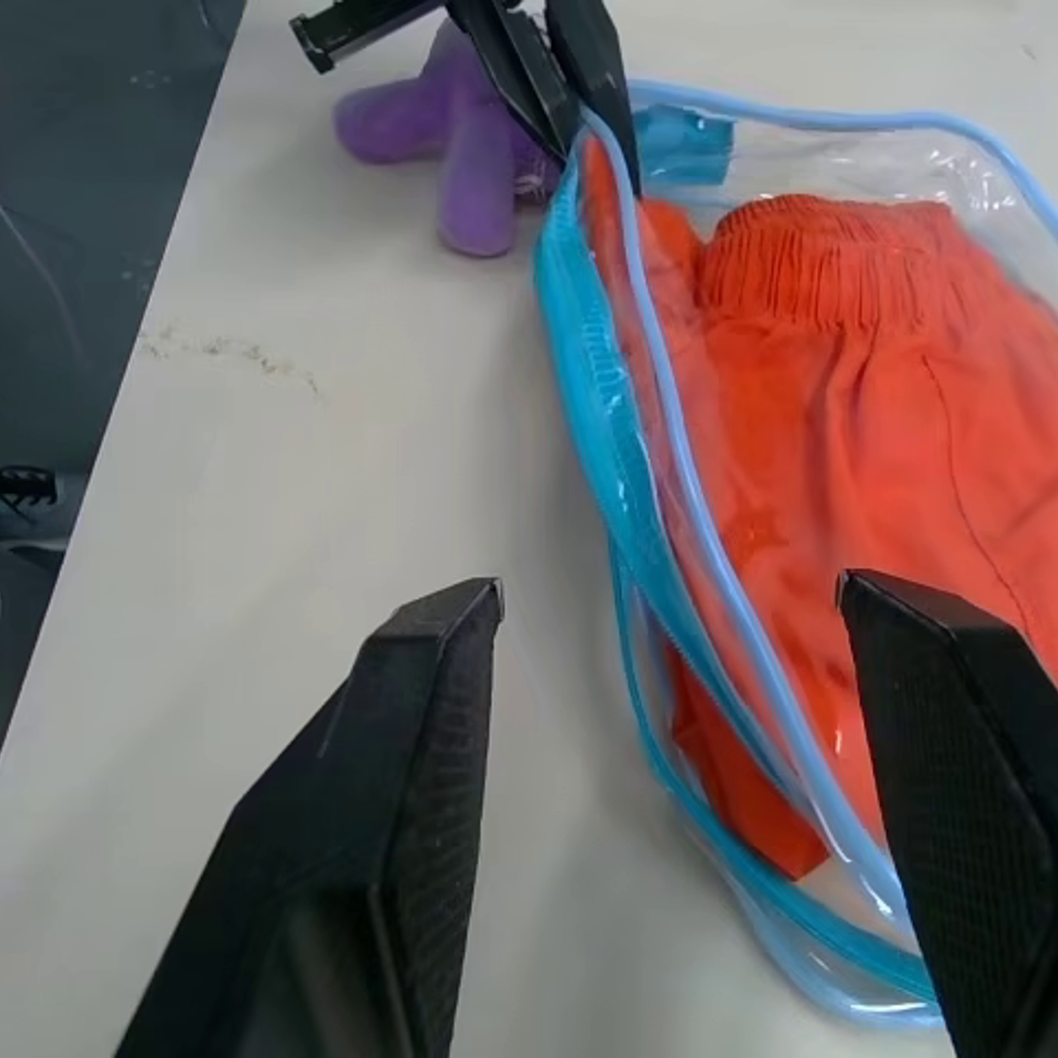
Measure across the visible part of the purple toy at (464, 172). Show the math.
True size ≈ 6.5 cm
Edge pixels: (398, 83), (513, 239)
Size in the image = sqrt((513 - 398)^2 + (239 - 83)^2) = 194 px
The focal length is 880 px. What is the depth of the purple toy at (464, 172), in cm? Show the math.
Distance = focal length * true size / size in the image = 880 * 6.5 / 194 = 29.5 cm
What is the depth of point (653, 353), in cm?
18.2
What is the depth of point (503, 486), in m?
0.235
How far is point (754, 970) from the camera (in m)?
0.163
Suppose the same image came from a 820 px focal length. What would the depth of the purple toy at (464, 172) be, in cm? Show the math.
Distance = focal length * true size / size in the image = 820 * 6.5 / 194 = 27.5 cm
